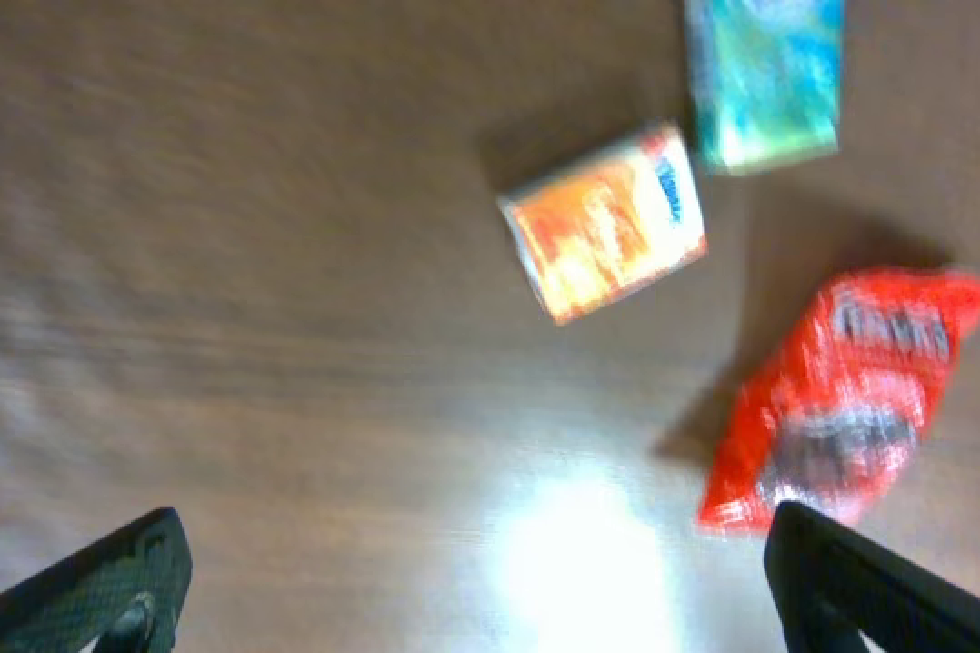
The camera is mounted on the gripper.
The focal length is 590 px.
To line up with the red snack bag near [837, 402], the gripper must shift right.
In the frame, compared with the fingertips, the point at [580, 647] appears lower.
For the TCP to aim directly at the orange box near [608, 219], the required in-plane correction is 5.1 centimetres to the right and 0.7 centimetres up.
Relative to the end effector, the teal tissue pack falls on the right.
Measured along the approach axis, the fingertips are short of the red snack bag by 17.3 centimetres.
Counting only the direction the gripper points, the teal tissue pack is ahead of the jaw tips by 18.2 centimetres.
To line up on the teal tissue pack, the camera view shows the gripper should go up.
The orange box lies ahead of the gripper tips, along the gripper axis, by 16.3 centimetres.
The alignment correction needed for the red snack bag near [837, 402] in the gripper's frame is 17.5 centimetres to the right and 8.8 centimetres down.
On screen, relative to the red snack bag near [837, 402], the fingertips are lower.
